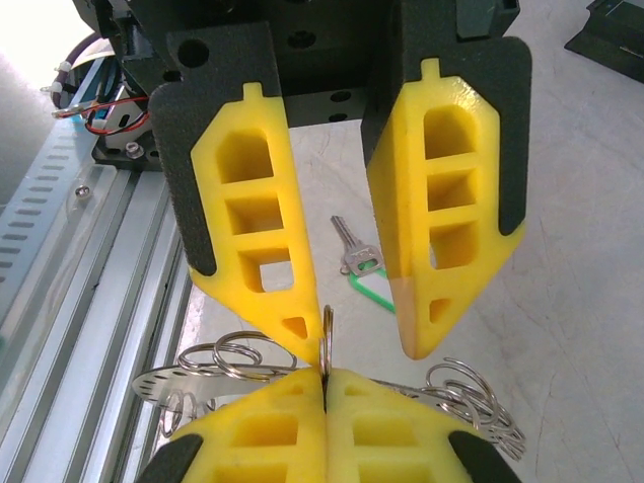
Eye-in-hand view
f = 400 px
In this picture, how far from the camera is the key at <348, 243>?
Around 281mm.
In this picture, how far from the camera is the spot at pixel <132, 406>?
Around 223mm.
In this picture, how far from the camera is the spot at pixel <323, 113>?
Around 126mm.
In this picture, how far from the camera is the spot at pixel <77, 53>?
Around 373mm.
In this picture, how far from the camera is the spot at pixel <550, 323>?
Around 256mm.
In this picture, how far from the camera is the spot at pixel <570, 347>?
Around 249mm.
